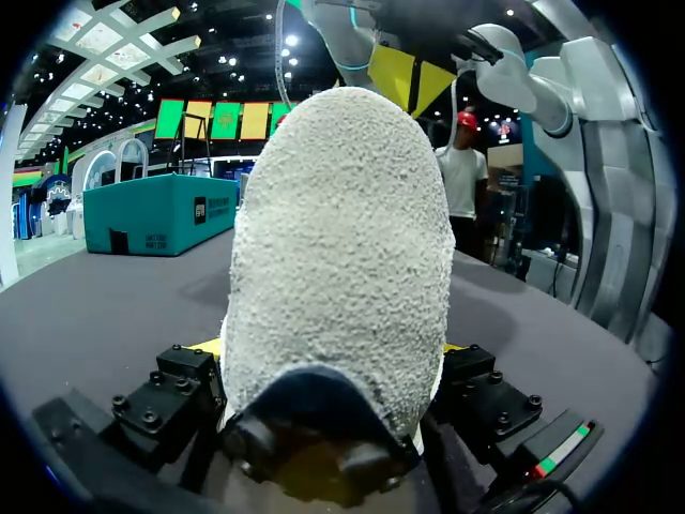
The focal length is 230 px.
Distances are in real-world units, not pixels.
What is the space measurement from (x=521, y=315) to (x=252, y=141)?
5.770 meters

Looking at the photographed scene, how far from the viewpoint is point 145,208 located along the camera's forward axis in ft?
0.933

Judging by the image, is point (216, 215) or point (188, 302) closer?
point (188, 302)

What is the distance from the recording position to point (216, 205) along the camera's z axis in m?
0.489

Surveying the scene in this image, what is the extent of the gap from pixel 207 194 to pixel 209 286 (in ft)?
0.960

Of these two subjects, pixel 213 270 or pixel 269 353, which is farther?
pixel 213 270

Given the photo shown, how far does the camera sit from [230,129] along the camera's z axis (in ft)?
14.844

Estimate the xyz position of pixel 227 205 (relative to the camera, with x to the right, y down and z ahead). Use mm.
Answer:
(-293, -140, 560)

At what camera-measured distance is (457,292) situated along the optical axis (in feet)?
0.859

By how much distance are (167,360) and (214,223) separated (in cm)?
49.8

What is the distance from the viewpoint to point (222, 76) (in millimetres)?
3824

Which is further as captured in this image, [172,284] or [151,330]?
[172,284]

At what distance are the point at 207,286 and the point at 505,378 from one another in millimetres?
297

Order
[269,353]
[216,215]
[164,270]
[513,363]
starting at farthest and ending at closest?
[216,215] → [164,270] → [513,363] → [269,353]

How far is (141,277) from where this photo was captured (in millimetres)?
222

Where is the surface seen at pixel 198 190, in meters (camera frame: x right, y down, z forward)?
(-0.272, -0.132, 0.380)

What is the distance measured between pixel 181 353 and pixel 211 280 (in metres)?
0.208

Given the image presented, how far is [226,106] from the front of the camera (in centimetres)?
434.0

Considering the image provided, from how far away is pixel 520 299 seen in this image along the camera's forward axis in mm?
240

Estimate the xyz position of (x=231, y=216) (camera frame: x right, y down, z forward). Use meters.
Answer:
(-0.301, -0.115, 0.609)

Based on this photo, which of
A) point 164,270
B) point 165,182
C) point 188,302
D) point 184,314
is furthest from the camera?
point 165,182

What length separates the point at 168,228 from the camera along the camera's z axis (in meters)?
0.304

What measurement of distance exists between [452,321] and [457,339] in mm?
33
